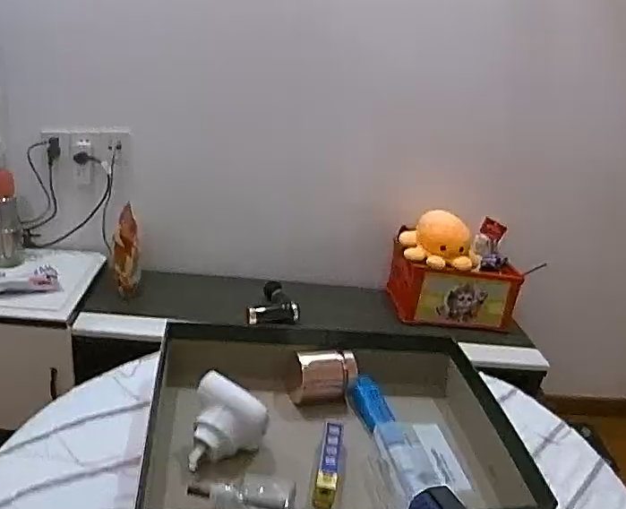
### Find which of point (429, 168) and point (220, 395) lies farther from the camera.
point (429, 168)

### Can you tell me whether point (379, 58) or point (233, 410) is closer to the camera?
point (233, 410)

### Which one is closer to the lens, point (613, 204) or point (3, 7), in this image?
point (3, 7)

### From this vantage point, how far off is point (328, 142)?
1.45m

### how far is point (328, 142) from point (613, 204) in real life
0.96m

